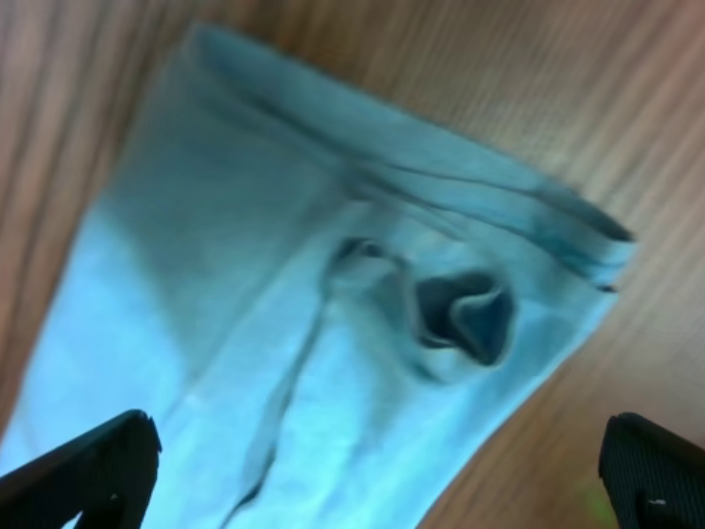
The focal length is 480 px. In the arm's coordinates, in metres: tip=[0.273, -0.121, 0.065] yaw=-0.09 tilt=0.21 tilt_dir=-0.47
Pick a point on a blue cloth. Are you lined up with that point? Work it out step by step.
Blue cloth: at (340, 276)
Going straight down, the gripper lands at: (339, 270)
Error right in the image: about 0.000 m
Error up in the image: about -0.002 m
Image right, in the arm's axes = (cos(yaw), sin(yaw)) = (cos(-0.09), sin(-0.09)) = (0.996, -0.090)
Image up, in the arm's axes = (-sin(yaw), cos(yaw)) = (0.090, 0.996)
Move = error right * image right + error up * image up = 0.000 * (0.996, -0.090) + (-0.002) * (0.090, 0.996) = (0.000, -0.002) m
Goal = tip + move = (0.273, -0.121) + (0.000, -0.002) = (0.273, -0.123) m
Distance to move = sqrt(0.000^2 + (-0.002)^2) = 0.002 m
Lined up (within 0.02 m)? 0.002 < 0.02, so yes
